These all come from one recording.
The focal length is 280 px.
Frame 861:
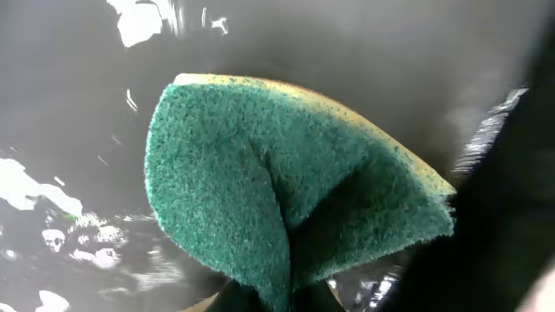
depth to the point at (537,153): 0.103 m.
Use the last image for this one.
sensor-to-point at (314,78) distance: 0.096 m.
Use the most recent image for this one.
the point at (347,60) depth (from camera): 0.095 m.
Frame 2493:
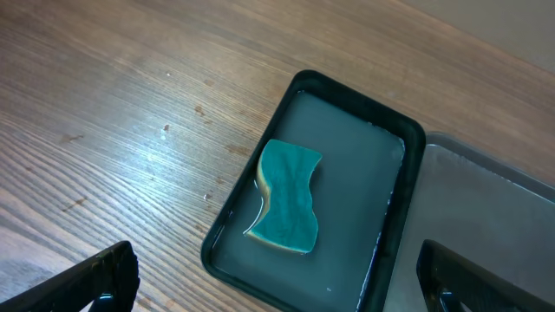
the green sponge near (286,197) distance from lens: 0.304 m.
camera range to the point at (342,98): 0.376 m.
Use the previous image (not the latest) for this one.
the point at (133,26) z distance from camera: 0.086 m.
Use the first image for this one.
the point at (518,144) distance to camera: 0.104 m.
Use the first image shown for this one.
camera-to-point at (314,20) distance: 0.091 m.
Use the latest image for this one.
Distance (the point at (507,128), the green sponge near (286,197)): 0.389 m.
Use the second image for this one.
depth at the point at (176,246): 0.296 m.
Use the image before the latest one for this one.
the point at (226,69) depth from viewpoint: 0.092 m.
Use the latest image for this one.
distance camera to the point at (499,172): 0.397 m.
